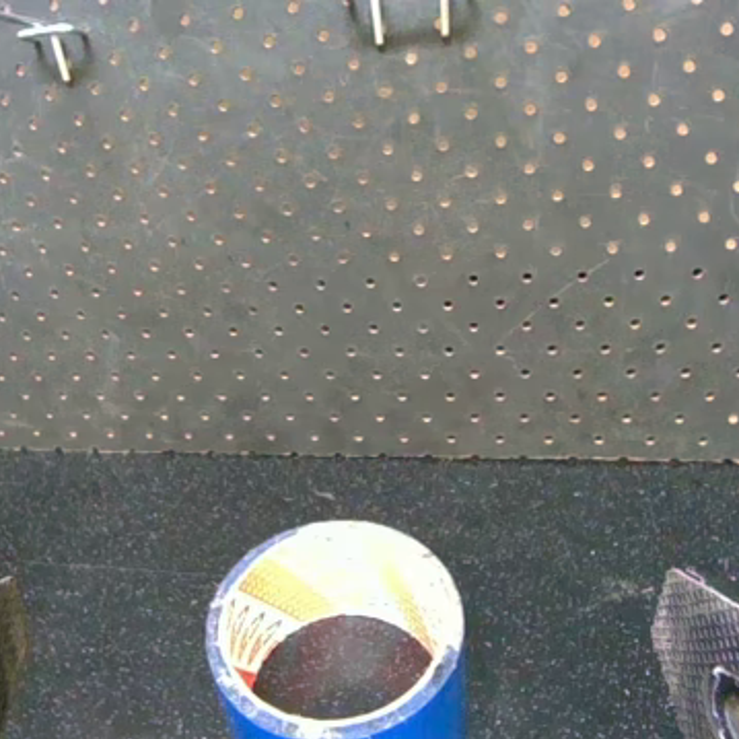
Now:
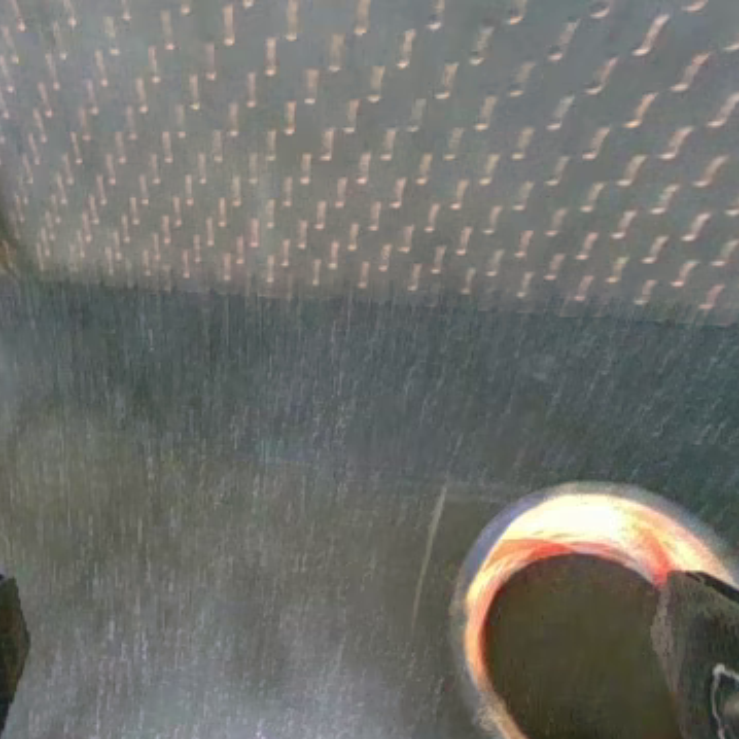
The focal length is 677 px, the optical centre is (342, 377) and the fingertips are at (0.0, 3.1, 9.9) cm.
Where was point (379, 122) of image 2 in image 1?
[200, 306]
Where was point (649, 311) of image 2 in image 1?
[412, 450]
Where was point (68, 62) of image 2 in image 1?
out of view
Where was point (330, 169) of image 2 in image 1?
[164, 341]
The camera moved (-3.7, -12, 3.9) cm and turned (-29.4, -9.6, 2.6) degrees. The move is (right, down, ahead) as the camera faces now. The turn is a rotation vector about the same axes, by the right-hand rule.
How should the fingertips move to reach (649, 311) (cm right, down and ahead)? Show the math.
In image 1: (412, 450)
Lens distortion: small
With the camera's turn undone = (412, 450) rotated by (29.4, 9.6, -2.6) degrees = (539, 75)
Disparity in y = 75 - 311 = -236 px
Pixels from centre = 75 - 377 = -302 px
Depth = (focal length * move down - pixels from centre * move ahead) / disparity = (677 * (-12) - (-302) * 3.9) / (-236) = (-8124 - (-1177.8)) / (-236) = -6946.2 / (-236) = 29.4 cm
Right of the camera = (x - centre x) * depth / focal length = (649 - 342) * 29.4 / 677 = 13.3 cm
Down from the camera = (y - centre y) * depth / focal length = (311 - 377) * 29.4 / 677 = -2.9 cm
Offset = (right, down, depth) - fingertips = (13.3, -2.9, 29.4) - (0.0, 3.1, 9.9) = (13.3, -6.0, 19.5) cm
Between the fingers? no
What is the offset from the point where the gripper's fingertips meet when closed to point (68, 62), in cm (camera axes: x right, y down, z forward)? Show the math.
In image 1: out of view, so can't triangulate
Estimated depth ≈ 27.6 cm
Right of the camera ≈ -11.2 cm
Down from the camera ≈ -13.0 cm
Offset = (right, down, depth) - fingertips = (-11.2, -13.0, 27.6) - (0.0, 3.1, 9.9) = (-11.2, -16.1, 17.7) cm
Between the fingers? no
